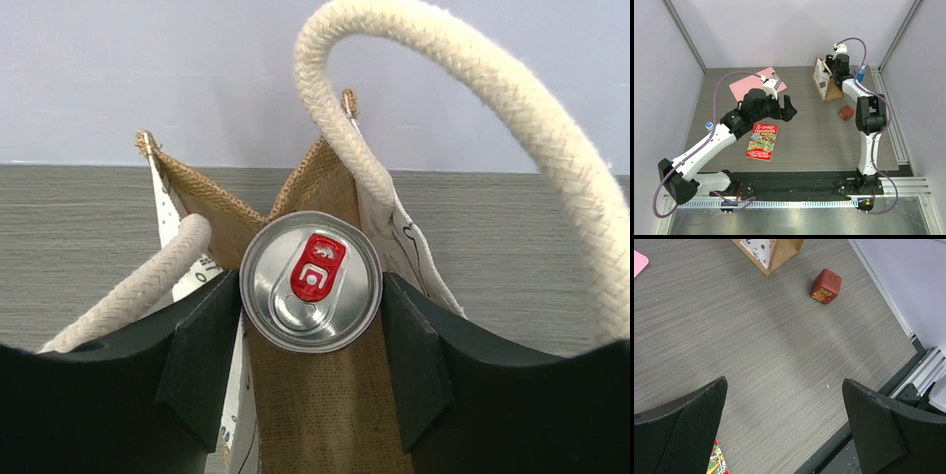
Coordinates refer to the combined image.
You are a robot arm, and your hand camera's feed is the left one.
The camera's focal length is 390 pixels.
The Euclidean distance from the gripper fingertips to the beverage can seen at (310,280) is 0.5 in.
